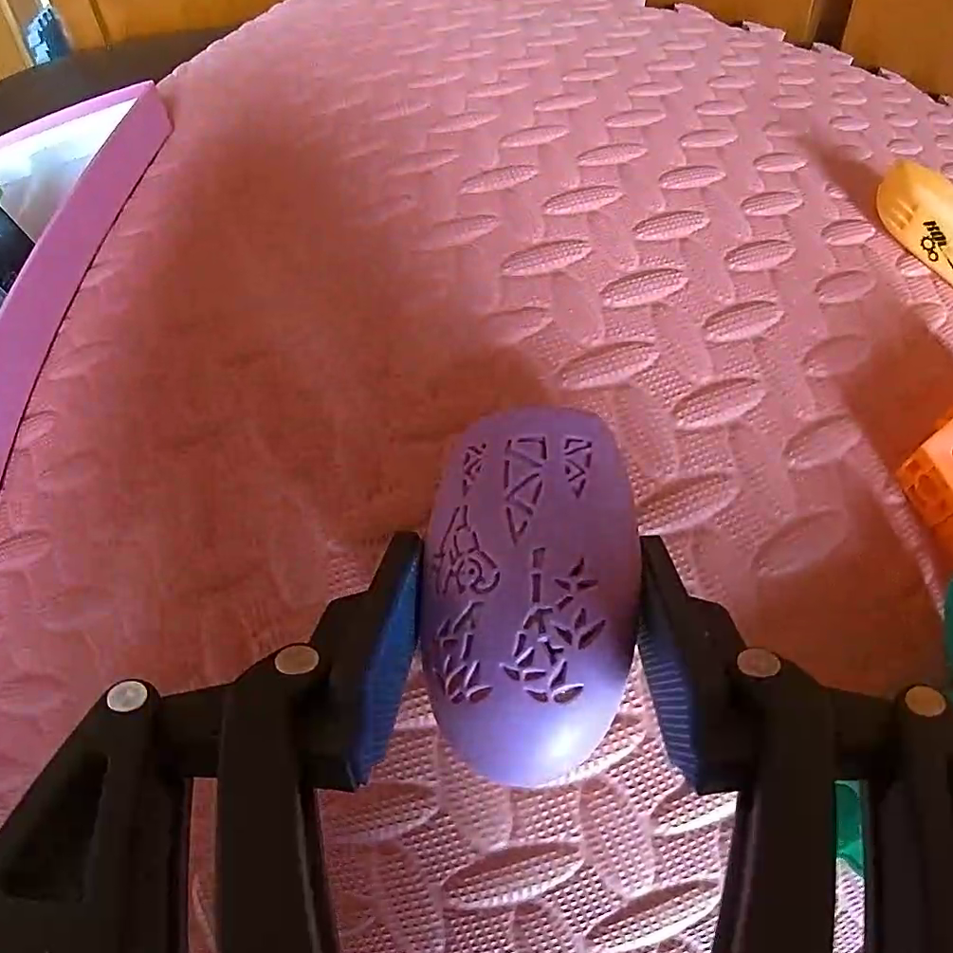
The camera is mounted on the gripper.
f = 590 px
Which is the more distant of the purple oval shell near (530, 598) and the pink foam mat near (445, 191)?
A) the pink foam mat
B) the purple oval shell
A)
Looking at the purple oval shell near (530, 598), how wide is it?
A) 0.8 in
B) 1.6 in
B)
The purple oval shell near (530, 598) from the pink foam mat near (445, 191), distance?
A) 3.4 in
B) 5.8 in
B)
